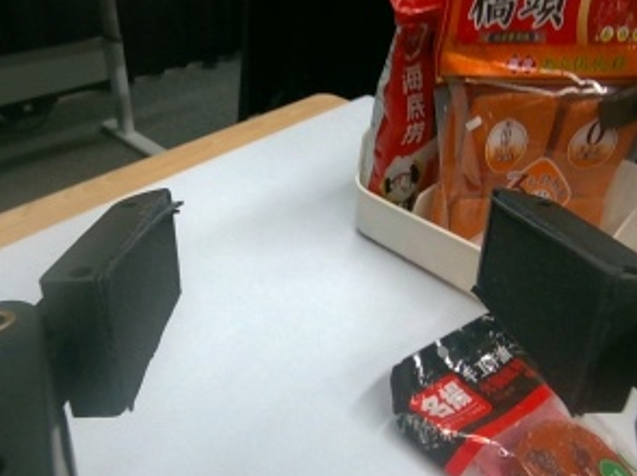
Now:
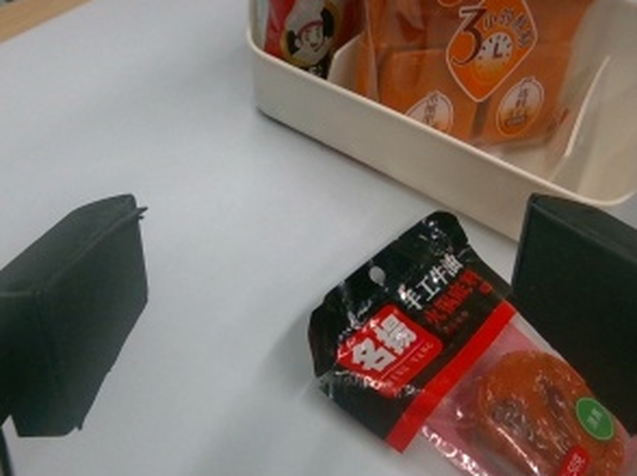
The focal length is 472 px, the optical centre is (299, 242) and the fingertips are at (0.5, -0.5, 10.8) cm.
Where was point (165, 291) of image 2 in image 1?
[284, 346]
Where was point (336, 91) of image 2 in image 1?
[416, 220]
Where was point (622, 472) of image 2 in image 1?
out of view
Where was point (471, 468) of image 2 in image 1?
out of view
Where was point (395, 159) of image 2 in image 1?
[460, 273]
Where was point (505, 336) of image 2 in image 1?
[544, 408]
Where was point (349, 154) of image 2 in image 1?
[426, 268]
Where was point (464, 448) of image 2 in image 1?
out of view
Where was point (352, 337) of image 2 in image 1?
[421, 392]
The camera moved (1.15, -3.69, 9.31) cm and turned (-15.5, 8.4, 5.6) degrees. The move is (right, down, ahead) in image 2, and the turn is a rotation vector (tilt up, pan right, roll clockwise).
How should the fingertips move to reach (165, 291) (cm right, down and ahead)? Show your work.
In image 1: (284, 346)
Lens distortion: small
With the camera's turn undone = (284, 346) rotated by (15.5, -8.4, -5.6) degrees = (219, 222)
Disparity in y = 222 - 291 = -69 px
Pixels from centre = 222 - 242 = -20 px
Depth = (focal length * move down - pixels from centre * move ahead) / disparity = (472 * (-3.69) - (-20) * 9.31) / (-69) = (-1741.68 - (-186.2)) / (-69) = -1555.48 / (-69) = 22.5 cm
Right of the camera = (x - centre x) * depth / focal length = (165 - 299) * 22.5 / 472 = -6.4 cm
Down from the camera = (y - centre y) * depth / focal length = (291 - 242) * 22.5 / 472 = 2.3 cm
From the fingertips = (right, down, depth) - fingertips = (-6.4, 2.3, 22.5) - (0.5, -0.5, 10.8) = (-6.9, 2.8, 11.7) cm
Between the fingers? no
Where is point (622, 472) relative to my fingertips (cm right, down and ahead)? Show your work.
In image 1: out of view, so can't triangulate
Depth ≈ 18.1 cm
Right of the camera ≈ 12.6 cm
Down from the camera ≈ 8.9 cm
From the fingertips = (right, down, depth) - fingertips = (12.6, 8.9, 18.1) - (0.5, -0.5, 10.8) = (12.1, 9.4, 7.3) cm
Between the fingers? no
